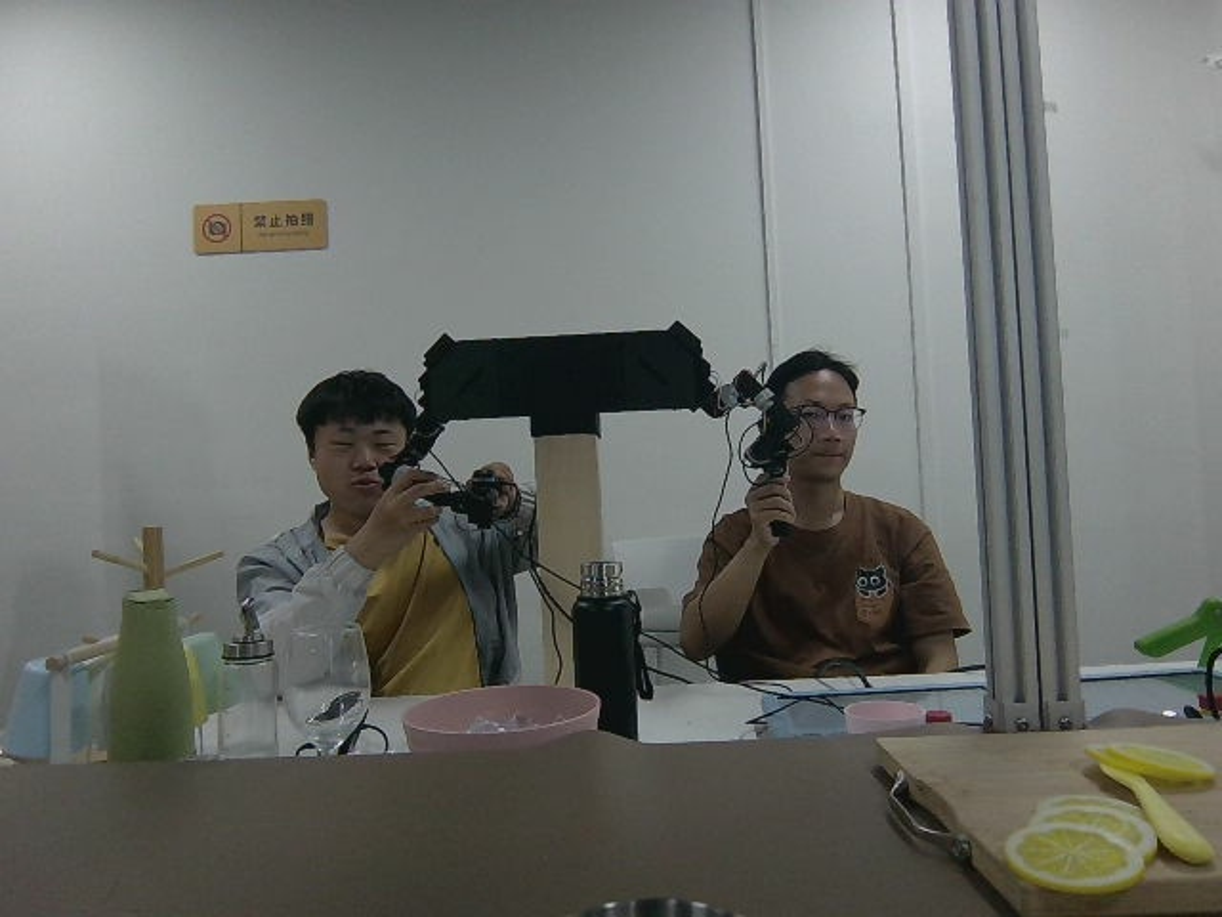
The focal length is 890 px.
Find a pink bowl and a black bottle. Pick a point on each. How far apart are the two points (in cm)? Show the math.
Pink bowl: at (867, 715), depth ~ 90.4 cm
Black bottle: at (604, 610), depth ~ 99.4 cm
Gap across the image ~ 28.4 cm
Depth gap = 99.4 - 90.4 = 9.0 cm
Distance = sqrt(gap across the image**2 + depth gap**2) = sqrt(28.4**2 + 9.0**2) = 29.8 cm
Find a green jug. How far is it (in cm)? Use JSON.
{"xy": [149, 686], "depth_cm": 78.3}
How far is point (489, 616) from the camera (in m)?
1.752
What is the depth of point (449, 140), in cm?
270.2
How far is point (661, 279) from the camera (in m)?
2.667
